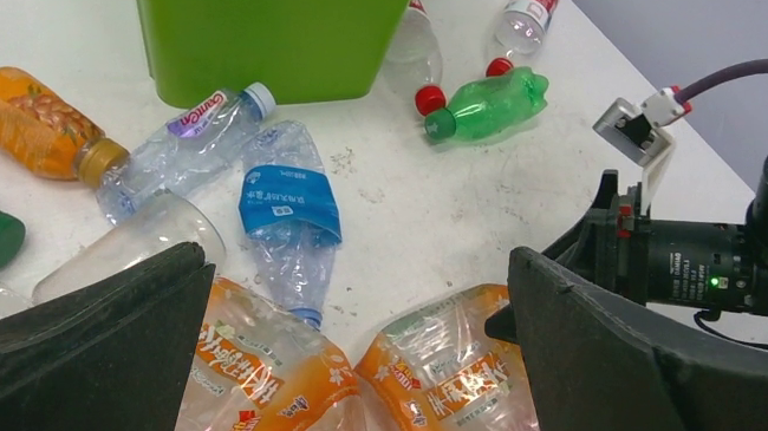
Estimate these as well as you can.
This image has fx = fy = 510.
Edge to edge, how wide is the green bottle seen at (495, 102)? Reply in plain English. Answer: Around 6.1cm across.
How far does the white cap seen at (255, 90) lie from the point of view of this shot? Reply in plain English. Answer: Maybe 47.5cm.
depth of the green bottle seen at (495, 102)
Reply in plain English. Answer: Approximately 55.1cm.
